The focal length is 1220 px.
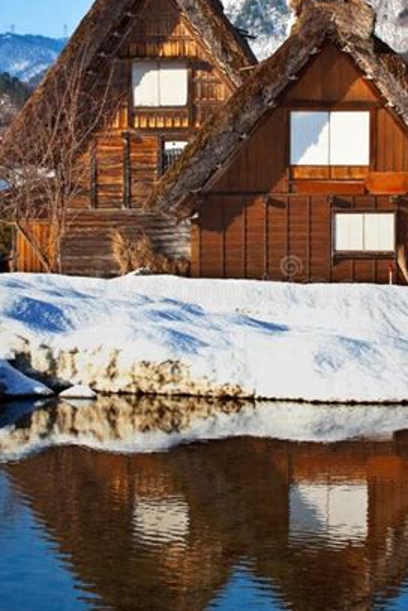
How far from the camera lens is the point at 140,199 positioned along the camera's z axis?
98.7 ft

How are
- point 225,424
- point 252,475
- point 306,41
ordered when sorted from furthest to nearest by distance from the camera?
point 306,41, point 225,424, point 252,475

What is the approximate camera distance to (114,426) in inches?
540

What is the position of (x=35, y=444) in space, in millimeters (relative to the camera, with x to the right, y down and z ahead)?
(-1719, 1413, 12535)

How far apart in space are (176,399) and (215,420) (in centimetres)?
175

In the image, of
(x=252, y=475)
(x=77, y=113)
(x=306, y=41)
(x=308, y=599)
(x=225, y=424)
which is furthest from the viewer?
(x=77, y=113)

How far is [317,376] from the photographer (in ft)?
50.5

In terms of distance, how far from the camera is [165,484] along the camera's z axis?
10.5 m

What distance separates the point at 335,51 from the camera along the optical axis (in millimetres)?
25143

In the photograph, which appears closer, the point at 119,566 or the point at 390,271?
the point at 119,566

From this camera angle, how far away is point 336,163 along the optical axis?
2543cm

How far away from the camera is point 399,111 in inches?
958

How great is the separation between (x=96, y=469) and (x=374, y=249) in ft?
50.8

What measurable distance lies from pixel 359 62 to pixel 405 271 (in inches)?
175

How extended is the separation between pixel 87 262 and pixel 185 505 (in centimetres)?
1929

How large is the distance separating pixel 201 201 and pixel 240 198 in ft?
2.87

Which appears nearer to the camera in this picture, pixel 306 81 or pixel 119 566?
pixel 119 566

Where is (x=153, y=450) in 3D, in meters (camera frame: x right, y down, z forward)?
(-0.50, 1.43, 12.12)

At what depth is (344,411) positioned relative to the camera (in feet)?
48.9

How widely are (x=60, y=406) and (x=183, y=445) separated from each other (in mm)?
3282

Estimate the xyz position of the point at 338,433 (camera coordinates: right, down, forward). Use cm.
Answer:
(145, 139, 1322)

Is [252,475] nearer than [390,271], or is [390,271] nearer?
[252,475]

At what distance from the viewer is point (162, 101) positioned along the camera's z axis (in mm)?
29888
